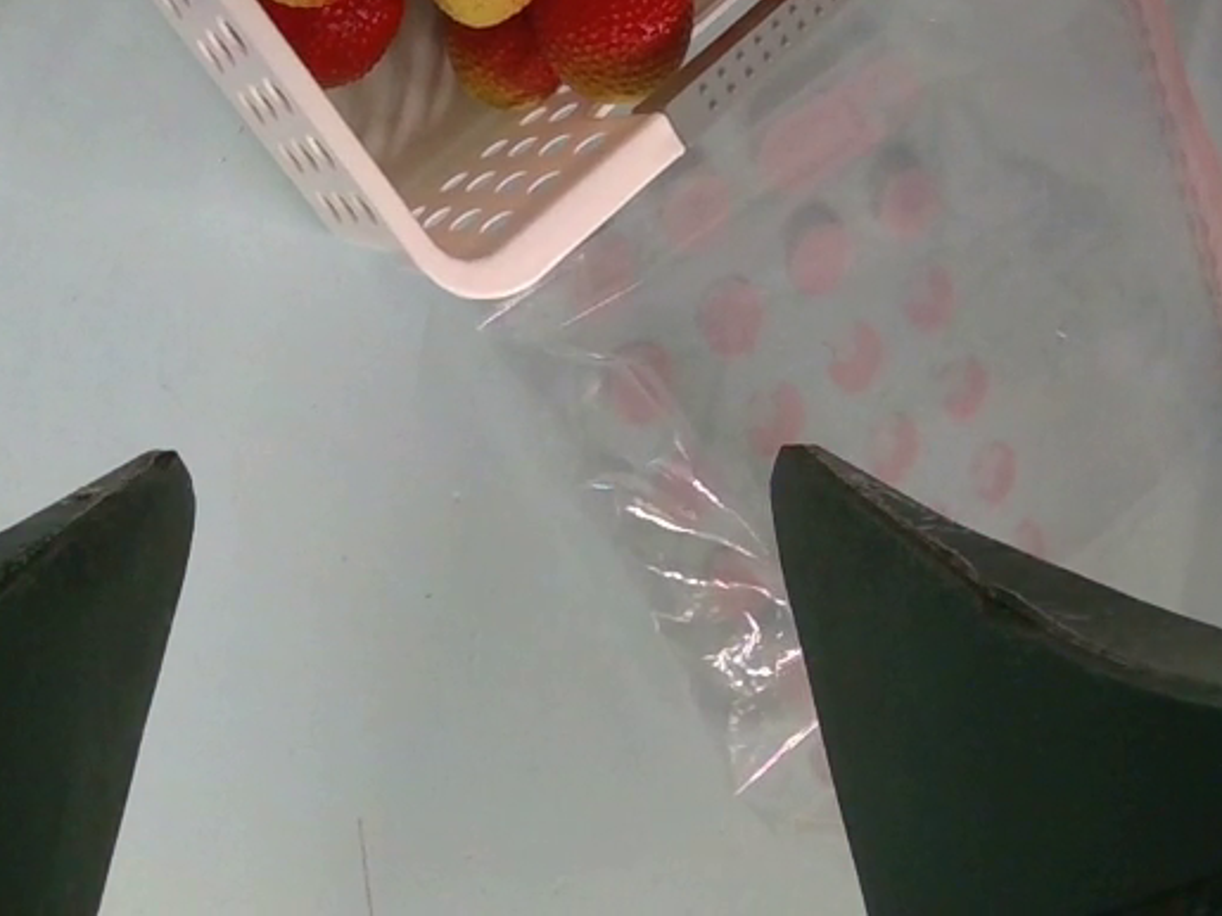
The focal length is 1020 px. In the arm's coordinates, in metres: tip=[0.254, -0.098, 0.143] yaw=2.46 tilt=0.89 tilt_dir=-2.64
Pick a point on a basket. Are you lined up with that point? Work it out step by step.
Basket: at (442, 179)
Going straight down, the gripper lands at: (268, 388)
Offset right in the picture: about 0.045 m
Offset up in the picture: about 0.056 m
Picture right, in the arm's axes = (cos(yaw), sin(yaw)) = (cos(2.46), sin(2.46)) = (-0.777, 0.630)
Picture up, in the arm's axes = (-sin(yaw), cos(yaw)) = (-0.630, -0.777)
Move = offset right * picture right + offset up * picture up = 0.045 * (-0.777, 0.630) + 0.056 * (-0.630, -0.777) = (-0.070, -0.015) m
Goal = tip + move = (0.254, -0.098) + (-0.070, -0.015) = (0.184, -0.113) m
Length of the move = sqrt((-0.070)^2 + (-0.015)^2) = 0.072 m
Lined up (within 0.02 m)? 0.072 >= 0.02, so no
